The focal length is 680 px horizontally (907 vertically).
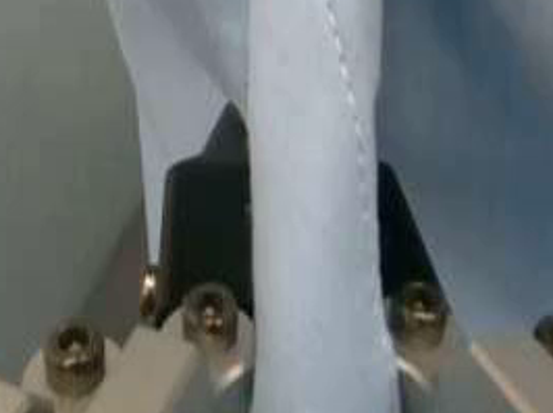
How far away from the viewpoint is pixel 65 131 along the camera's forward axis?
2.264 feet

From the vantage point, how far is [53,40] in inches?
25.78

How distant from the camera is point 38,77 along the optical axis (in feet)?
2.106

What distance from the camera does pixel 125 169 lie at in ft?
2.595
